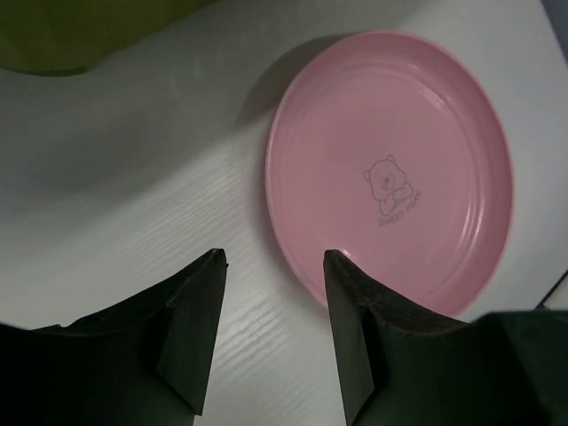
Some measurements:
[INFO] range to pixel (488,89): 28.6 cm
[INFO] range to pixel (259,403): 20.5 cm
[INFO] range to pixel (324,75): 21.0 cm
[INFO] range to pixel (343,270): 11.4 cm
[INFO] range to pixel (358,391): 8.2 cm
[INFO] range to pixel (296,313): 21.5 cm
